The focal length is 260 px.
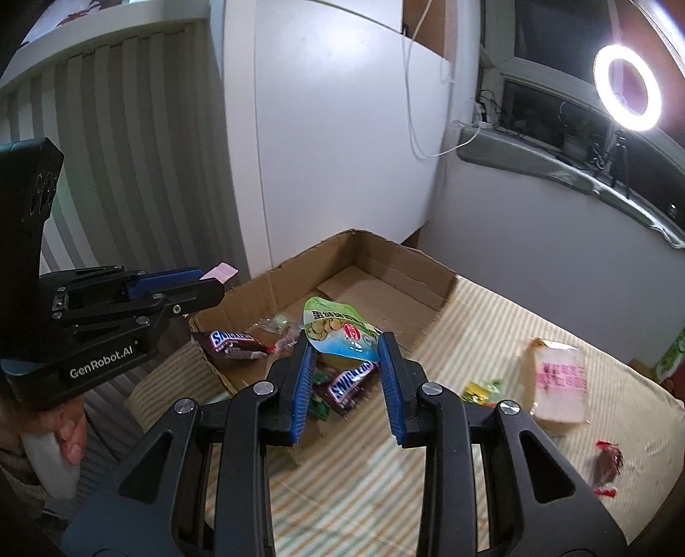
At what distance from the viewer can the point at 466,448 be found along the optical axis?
0.159 ft

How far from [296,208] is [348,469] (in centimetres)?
31.5

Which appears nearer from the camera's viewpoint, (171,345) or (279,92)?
(279,92)

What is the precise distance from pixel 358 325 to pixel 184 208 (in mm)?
342

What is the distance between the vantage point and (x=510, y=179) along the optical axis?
1.961 ft

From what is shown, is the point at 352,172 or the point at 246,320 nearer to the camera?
the point at 246,320

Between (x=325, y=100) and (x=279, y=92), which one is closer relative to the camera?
(x=279, y=92)

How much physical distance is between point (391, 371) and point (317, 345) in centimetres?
3.2

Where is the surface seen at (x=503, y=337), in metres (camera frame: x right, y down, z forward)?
(0.210, 0.086, 0.292)

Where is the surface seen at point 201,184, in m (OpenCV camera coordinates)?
(-0.192, -0.119, 0.309)

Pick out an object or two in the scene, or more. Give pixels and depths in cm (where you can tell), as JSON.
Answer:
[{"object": "yellow-green candy packet", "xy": [479, 388], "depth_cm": 23.5}, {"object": "red-brown wrapper", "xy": [606, 464]}, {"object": "pink bread pack", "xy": [557, 386]}]

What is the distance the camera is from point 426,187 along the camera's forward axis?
2.300 feet

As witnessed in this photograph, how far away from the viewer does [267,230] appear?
0.320 m

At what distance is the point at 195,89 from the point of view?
217 mm

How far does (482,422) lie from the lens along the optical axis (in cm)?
6.1

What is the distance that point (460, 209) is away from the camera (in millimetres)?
743

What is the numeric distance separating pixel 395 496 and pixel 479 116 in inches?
46.20

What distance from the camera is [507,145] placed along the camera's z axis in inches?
21.87
